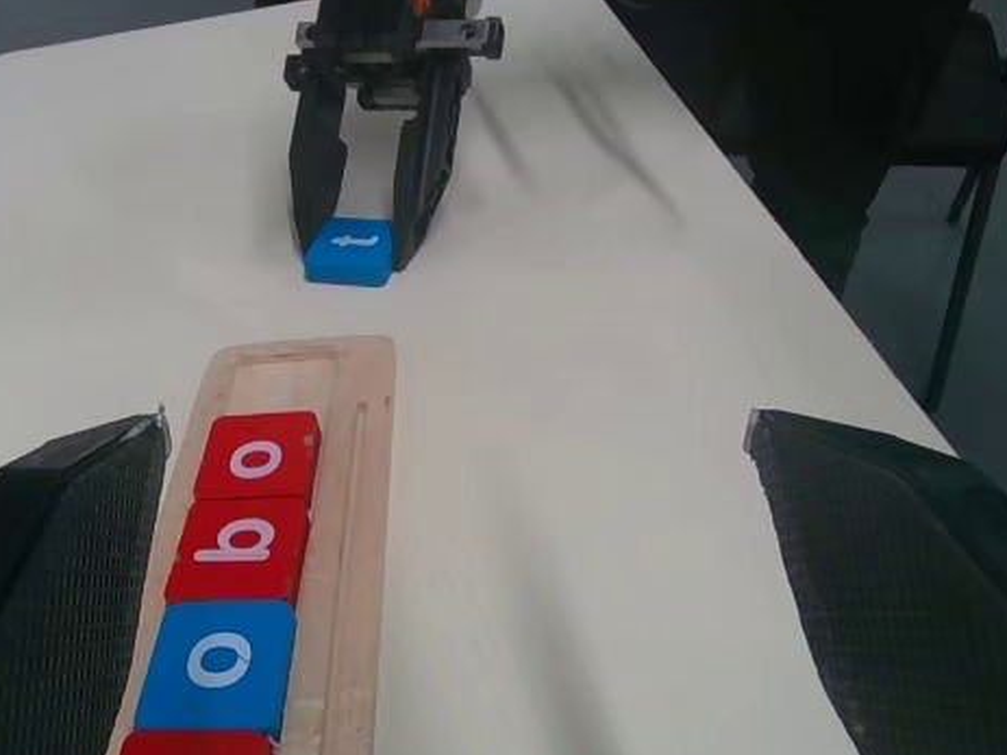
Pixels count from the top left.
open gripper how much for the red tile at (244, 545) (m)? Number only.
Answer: 0.034
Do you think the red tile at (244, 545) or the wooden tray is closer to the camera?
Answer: red tile
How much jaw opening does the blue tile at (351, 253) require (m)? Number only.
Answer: 0.034
